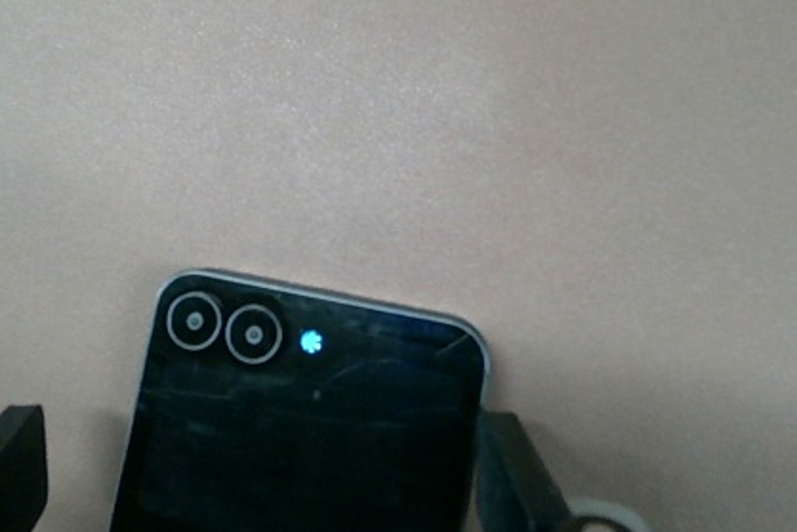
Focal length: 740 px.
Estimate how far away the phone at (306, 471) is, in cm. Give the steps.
Actual size ≈ 7.5 cm
Edge pixels: (131, 437), (466, 503)
Size in pixels = √((466 - 131)² + (503 - 437)²) = 341 px
Distance = focal length × actual size / size in pixels = 740 × 7.5 / 341 = 16.3 cm
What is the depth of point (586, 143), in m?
0.17
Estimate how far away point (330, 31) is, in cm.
17.8
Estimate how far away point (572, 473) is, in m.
0.16
